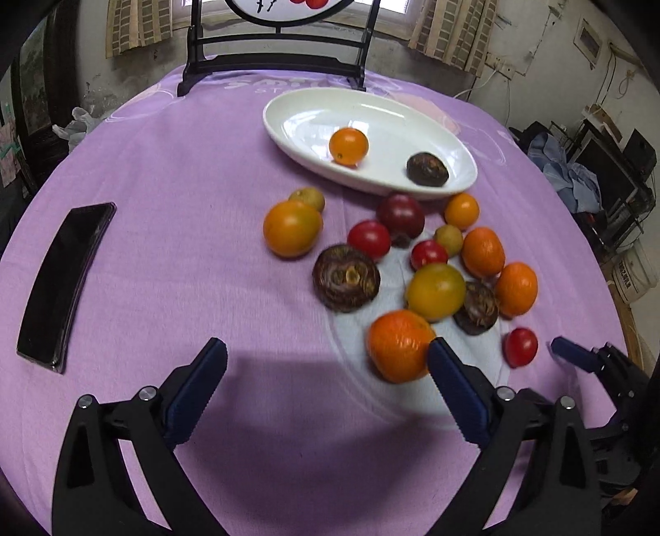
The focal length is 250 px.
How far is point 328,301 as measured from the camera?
15.0cm

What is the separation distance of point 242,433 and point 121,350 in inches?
3.68

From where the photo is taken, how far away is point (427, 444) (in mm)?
116

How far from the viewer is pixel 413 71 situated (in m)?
0.823

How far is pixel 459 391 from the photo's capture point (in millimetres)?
76

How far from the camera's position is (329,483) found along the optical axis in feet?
0.328

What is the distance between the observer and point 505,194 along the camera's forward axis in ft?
0.948

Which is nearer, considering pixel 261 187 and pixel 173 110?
pixel 261 187

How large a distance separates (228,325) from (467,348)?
16.2 centimetres

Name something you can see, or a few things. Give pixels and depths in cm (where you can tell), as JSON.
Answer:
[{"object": "white plate", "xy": [462, 182]}, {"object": "black phone", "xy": [66, 280]}, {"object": "purple-clothed table", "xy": [165, 268], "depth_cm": 15.2}]

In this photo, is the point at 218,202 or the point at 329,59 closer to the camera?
the point at 218,202

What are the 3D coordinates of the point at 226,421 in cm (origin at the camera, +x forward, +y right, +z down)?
(11.1, -5.4, 8.1)

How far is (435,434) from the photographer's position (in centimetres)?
12.0

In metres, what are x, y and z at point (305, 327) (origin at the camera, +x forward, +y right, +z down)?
(0.149, -0.012, 0.034)

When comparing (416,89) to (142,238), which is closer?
(142,238)

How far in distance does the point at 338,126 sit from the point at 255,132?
0.105 m

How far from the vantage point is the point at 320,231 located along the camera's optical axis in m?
0.171
